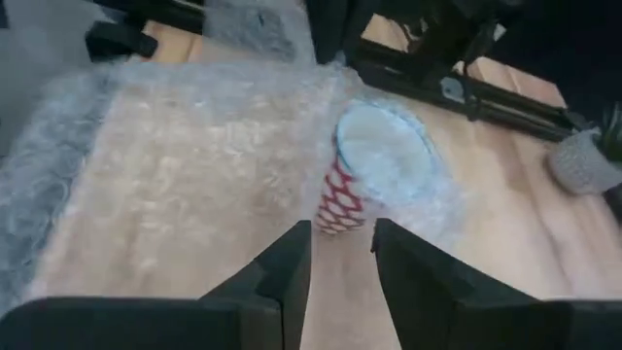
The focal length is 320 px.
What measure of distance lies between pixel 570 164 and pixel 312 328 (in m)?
0.461

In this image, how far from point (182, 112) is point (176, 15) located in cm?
12.9

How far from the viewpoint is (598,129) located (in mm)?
480

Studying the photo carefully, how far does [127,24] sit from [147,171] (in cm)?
18.2

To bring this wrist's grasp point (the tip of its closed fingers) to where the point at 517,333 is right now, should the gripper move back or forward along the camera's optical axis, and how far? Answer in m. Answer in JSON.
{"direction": "back", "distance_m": 0.066}

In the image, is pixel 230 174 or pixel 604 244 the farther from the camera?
pixel 604 244

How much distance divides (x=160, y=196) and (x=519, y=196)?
0.469 m

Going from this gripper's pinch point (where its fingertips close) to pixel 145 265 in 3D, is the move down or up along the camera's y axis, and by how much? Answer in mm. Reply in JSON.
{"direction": "down", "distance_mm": 48}

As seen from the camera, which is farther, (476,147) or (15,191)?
(476,147)

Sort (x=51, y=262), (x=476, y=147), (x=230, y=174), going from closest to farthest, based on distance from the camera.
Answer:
(x=51, y=262) → (x=230, y=174) → (x=476, y=147)

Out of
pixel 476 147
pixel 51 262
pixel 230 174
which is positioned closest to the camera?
pixel 51 262

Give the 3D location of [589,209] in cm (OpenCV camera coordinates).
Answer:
(45.0, 5.4, 51.0)

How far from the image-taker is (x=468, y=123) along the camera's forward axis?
49.7 centimetres

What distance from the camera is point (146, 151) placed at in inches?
11.04

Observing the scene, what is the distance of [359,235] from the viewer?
1.052ft

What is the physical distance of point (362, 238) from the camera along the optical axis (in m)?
0.320

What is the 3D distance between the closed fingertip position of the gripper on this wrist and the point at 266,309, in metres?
0.066

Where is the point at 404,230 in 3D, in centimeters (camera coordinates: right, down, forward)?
(2.7, 1.6, 9.3)

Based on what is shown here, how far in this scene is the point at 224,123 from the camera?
0.327 meters

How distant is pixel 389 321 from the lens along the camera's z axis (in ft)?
0.944

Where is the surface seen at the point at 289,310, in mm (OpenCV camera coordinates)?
(-5, 27, 63)

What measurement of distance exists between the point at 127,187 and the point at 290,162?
15.1 cm

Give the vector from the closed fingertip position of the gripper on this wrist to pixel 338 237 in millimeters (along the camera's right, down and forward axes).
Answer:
(14, 42, 202)

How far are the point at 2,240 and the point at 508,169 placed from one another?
1.890 feet

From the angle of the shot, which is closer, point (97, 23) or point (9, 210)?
point (9, 210)

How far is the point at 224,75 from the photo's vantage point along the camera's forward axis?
1.177 ft

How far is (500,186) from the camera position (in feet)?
1.479
